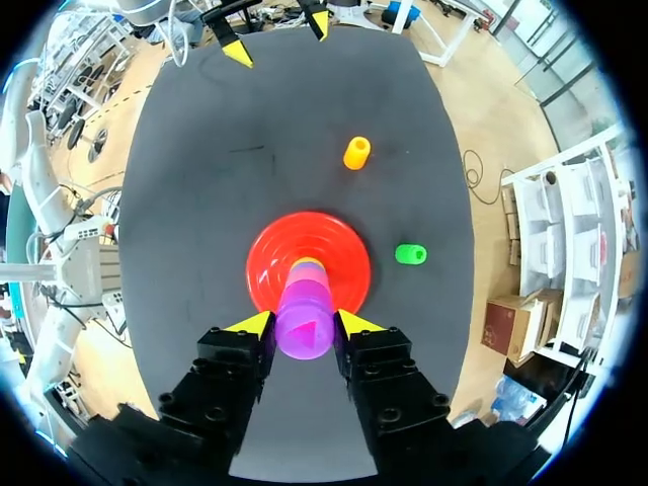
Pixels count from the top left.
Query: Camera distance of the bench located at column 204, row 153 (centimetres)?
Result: 31.1 cm
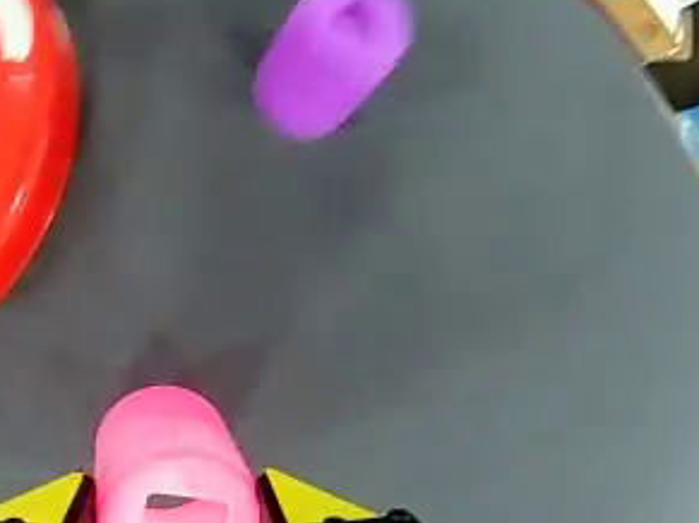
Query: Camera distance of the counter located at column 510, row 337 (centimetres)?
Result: 20.1 cm
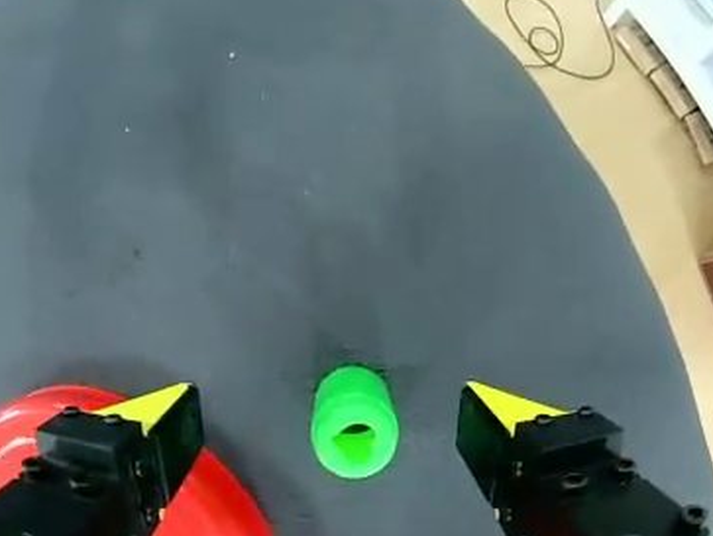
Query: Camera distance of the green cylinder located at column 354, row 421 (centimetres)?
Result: 10.8 cm
